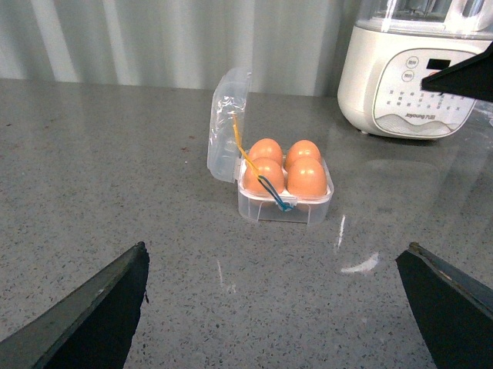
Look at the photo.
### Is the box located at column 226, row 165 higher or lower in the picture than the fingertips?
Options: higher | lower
higher

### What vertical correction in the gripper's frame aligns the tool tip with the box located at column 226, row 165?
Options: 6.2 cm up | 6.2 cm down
6.2 cm down

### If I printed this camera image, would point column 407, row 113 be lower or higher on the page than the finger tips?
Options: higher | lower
higher

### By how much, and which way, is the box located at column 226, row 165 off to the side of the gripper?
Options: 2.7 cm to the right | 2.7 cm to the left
2.7 cm to the left

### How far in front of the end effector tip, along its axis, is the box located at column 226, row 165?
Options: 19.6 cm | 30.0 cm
19.6 cm

